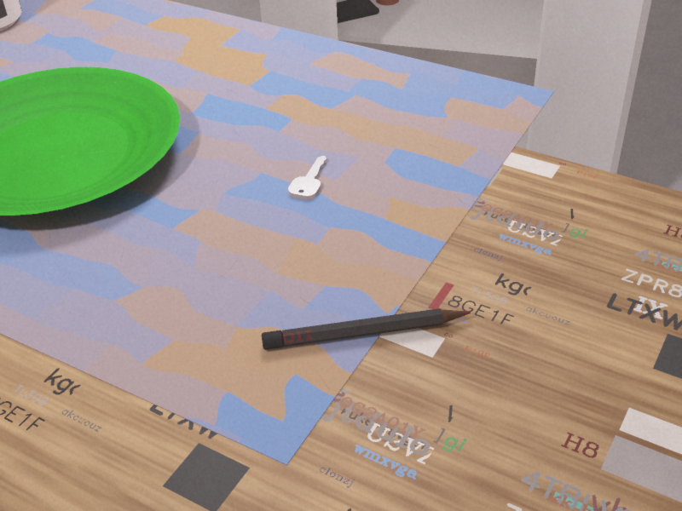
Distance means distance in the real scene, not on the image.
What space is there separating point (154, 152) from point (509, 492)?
347 millimetres

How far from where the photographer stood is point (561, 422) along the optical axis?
0.466 metres

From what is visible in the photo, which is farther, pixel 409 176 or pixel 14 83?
pixel 14 83

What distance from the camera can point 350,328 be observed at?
0.510 metres

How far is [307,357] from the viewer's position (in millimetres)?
506

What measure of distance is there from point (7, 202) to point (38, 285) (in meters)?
0.084

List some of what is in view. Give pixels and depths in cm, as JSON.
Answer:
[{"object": "key", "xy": [308, 182], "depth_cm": 62.4}]

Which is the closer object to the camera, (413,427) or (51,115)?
(413,427)

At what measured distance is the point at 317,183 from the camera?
623mm

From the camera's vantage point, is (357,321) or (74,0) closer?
(357,321)

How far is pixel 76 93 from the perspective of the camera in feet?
2.335

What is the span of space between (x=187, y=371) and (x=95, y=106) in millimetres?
292

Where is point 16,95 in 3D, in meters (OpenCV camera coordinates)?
(-0.255, -0.125, 0.706)

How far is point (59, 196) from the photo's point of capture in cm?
61.8

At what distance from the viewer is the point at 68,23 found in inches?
32.63

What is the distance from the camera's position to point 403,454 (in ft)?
1.493

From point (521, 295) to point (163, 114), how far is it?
304mm

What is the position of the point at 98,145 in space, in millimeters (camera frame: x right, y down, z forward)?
(-180, -82, 668)
